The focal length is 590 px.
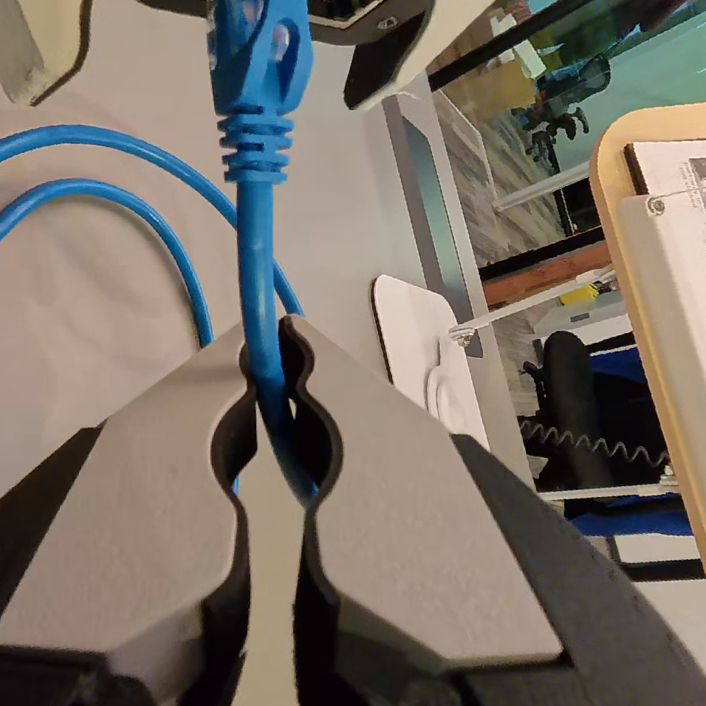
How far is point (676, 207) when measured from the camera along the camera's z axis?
0.410 metres

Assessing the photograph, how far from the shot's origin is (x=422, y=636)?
6.6cm

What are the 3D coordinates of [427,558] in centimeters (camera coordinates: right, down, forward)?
(0.8, 2.6, 7.5)

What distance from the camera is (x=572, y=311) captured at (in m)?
4.617

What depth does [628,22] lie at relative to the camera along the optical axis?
186.70 inches

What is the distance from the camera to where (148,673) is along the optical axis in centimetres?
6.2

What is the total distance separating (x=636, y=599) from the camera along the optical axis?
0.243ft

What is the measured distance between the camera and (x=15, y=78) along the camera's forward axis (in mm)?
98

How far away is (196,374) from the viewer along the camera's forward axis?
0.347 feet

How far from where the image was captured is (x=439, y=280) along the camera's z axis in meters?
0.593
